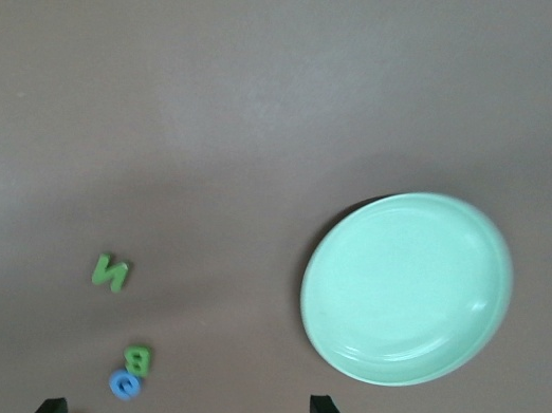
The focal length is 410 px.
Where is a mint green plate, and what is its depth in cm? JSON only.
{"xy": [405, 295], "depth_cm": 41.5}
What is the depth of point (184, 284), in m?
0.415
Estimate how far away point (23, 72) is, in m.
0.363
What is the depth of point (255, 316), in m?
0.425
